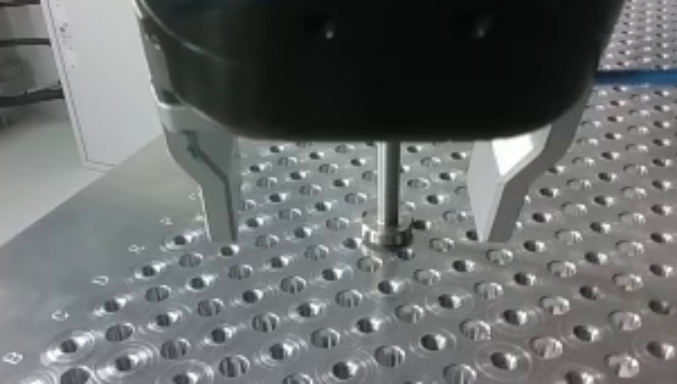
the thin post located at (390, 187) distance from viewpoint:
24.1 cm
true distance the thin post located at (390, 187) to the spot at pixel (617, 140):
13.3 cm
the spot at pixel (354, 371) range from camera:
19.5 cm
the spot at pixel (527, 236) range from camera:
25.1 cm
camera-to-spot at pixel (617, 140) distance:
31.6 cm
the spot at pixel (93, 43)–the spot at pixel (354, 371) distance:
149.7 cm
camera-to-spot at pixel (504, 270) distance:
23.4 cm
